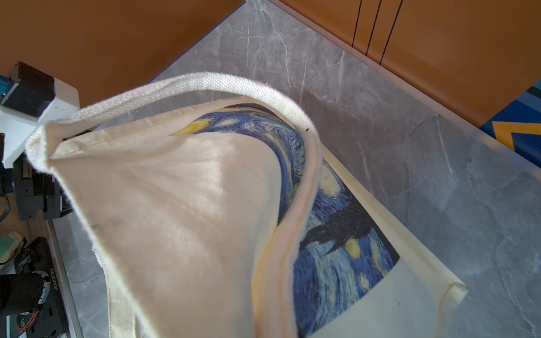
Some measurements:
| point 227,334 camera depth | 9.1 cm |
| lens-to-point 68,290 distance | 40.4 cm |
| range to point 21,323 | 38.3 cm |
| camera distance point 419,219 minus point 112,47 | -15.1 cm |
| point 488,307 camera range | 28.6 cm |
